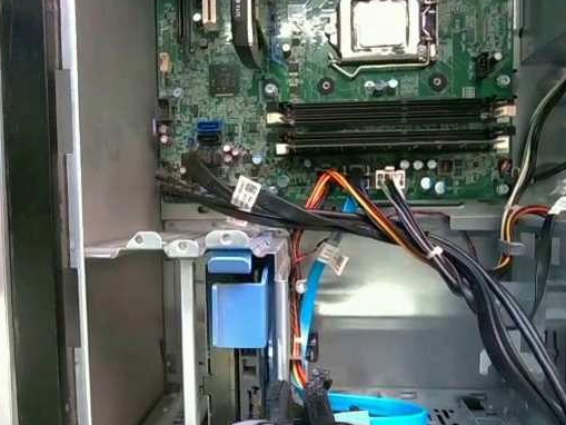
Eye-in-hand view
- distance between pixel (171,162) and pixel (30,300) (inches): 7
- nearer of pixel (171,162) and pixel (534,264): pixel (534,264)
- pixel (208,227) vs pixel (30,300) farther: pixel (208,227)
